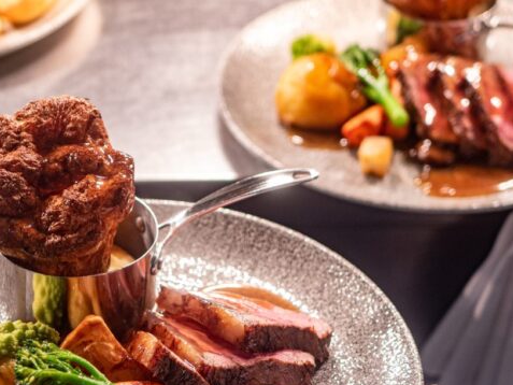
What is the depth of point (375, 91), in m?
1.007
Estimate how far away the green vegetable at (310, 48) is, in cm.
102.7
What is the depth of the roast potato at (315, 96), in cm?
98.9
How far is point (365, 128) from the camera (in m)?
0.982
